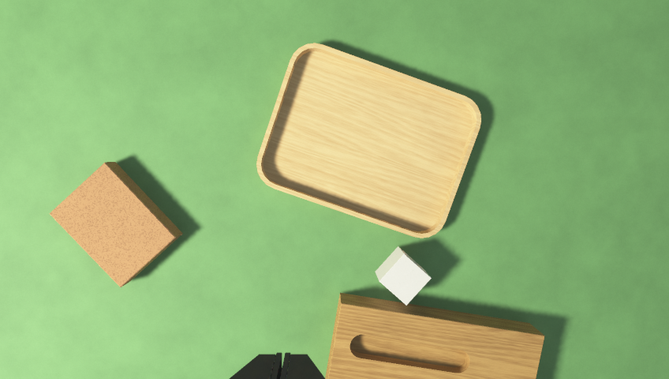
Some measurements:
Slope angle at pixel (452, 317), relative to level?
approximately 90 deg
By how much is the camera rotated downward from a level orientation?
approximately 86 deg
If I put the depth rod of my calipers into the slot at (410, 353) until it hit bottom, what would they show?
approximately 0.5 inches
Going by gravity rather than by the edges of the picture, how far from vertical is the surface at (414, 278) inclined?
approximately 90 deg
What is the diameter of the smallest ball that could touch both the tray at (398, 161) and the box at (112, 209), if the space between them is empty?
approximately 4.1 inches
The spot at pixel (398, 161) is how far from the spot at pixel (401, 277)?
approximately 4.7 inches
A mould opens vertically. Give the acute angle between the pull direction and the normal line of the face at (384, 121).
approximately 0 deg
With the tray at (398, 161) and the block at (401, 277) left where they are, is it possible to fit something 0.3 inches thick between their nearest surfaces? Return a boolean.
true
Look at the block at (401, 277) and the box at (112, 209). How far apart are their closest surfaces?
approximately 8.2 inches
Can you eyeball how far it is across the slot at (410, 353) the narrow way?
approximately 1.0 inches
